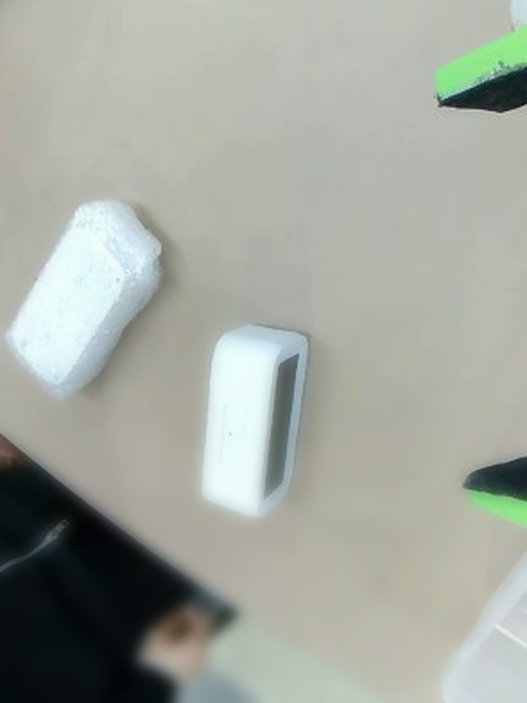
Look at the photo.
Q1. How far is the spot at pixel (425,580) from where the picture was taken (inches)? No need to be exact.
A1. approx. 20 inches

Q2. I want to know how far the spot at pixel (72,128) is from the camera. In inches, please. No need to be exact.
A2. approx. 21 inches

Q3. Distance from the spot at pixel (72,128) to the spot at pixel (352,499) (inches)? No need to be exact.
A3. approx. 16 inches

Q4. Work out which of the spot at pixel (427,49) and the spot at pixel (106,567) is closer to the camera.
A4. the spot at pixel (427,49)

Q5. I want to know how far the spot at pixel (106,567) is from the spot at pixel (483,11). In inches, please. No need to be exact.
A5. approx. 27 inches

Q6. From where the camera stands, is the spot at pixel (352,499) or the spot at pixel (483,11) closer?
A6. the spot at pixel (483,11)

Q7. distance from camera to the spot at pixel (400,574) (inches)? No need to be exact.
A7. approx. 20 inches

